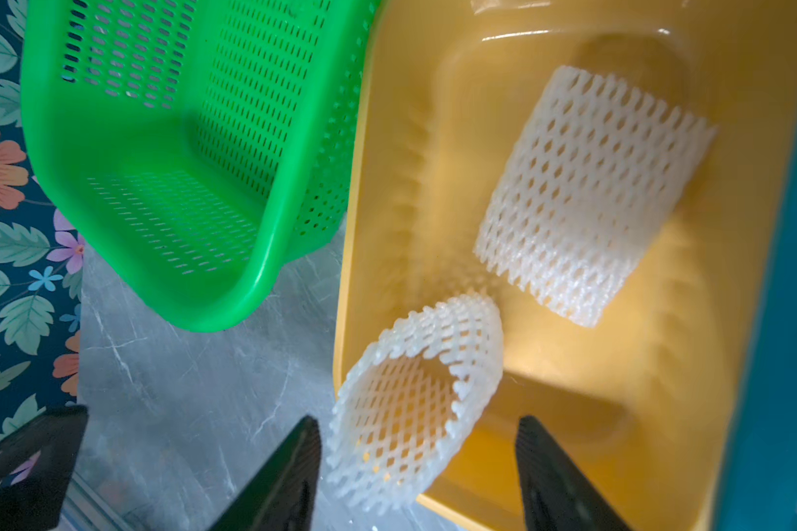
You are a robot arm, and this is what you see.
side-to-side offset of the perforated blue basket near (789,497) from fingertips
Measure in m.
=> Probably 0.087 m to the right.
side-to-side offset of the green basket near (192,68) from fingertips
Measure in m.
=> Probably 0.198 m to the left.
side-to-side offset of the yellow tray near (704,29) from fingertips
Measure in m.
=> Probably 0.123 m to the right.
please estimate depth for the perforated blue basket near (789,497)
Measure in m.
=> About 0.075 m.
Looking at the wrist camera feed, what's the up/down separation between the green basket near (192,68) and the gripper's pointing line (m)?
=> Jog 0.091 m up.
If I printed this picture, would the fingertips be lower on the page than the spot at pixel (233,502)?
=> No.
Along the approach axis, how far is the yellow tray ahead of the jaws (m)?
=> 0.100 m or so.
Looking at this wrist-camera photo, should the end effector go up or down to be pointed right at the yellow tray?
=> The answer is up.
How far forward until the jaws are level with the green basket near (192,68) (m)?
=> Around 0.269 m forward.
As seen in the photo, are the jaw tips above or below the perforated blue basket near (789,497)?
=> The jaw tips appear above the perforated blue basket near (789,497) in the photo.
